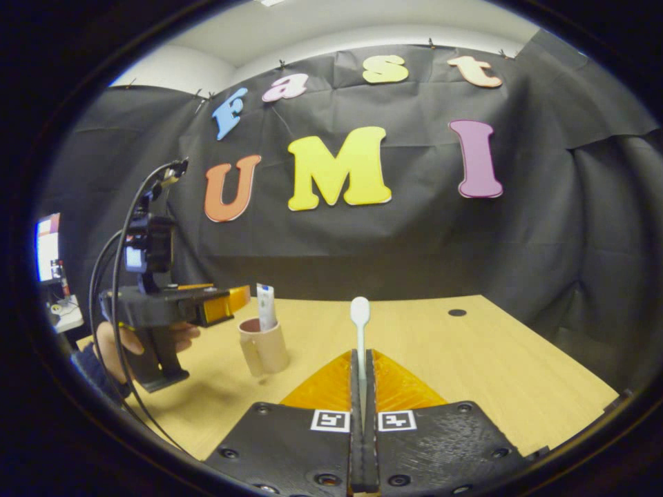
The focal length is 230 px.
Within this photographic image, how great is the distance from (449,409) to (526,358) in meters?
0.385

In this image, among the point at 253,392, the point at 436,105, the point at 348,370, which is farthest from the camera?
the point at 436,105

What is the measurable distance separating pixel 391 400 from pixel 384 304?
640 mm

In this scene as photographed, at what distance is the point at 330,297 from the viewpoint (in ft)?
2.538

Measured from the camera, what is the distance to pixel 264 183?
822mm

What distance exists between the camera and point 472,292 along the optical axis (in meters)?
0.639

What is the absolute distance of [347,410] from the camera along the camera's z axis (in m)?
0.070

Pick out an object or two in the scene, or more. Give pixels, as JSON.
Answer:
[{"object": "white toothbrush", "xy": [360, 324]}]

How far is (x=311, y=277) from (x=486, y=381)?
647 millimetres

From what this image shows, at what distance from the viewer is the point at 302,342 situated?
449mm

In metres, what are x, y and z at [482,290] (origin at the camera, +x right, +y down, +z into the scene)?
(0.516, 0.167, 0.624)

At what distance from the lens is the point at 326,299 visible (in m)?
0.777

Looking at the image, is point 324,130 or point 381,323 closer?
point 381,323

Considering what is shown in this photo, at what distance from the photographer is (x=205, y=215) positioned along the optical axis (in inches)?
36.06

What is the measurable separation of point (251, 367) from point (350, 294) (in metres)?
0.500

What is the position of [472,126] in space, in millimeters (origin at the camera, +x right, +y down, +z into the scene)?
(432, -458, 501)

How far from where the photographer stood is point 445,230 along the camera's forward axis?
2.050ft

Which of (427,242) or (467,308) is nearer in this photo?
(467,308)
